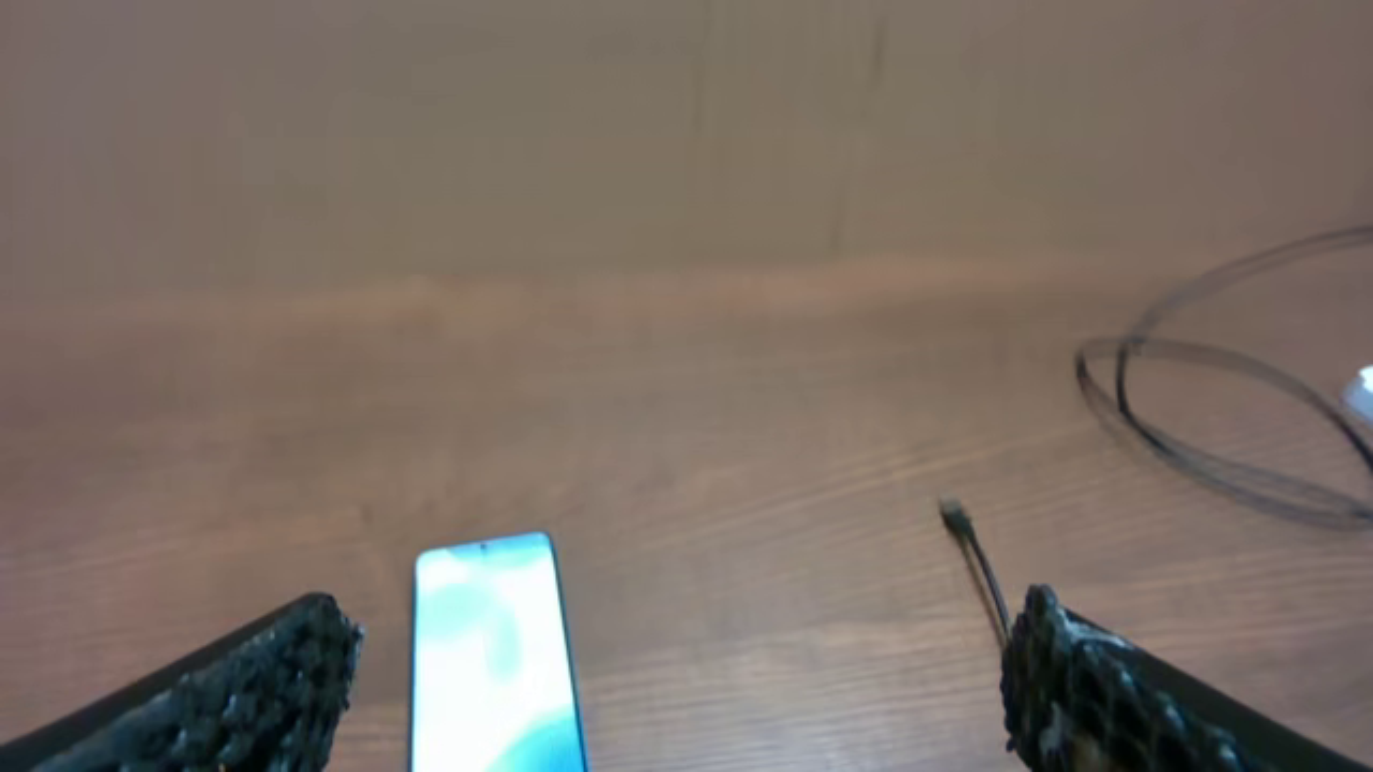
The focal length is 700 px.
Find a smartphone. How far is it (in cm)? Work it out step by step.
Pixel: (494, 700)
Edge pixels: (415, 651), (569, 651)
Size in pixels = 569 - 415 = 154 px
True size ≈ 7.5 cm
Depth = focal length · true size / size in pixels = 700 · 7.5 / 154 = 34.1 cm
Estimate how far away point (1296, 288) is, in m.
0.682
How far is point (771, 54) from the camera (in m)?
0.547
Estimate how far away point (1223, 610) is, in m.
0.396
